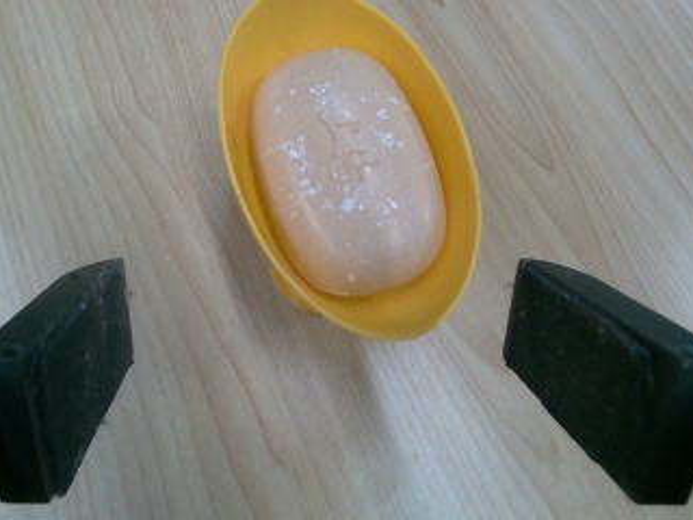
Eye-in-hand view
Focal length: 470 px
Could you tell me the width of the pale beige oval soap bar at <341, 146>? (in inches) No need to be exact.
about 2 inches
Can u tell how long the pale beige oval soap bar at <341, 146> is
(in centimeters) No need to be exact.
about 8 centimeters
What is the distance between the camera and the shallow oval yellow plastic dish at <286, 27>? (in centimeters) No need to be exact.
about 17 centimeters
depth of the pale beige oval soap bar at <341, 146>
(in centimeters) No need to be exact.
about 15 centimeters
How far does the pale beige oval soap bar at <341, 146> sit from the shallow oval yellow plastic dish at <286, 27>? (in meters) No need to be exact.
about 0.05 meters
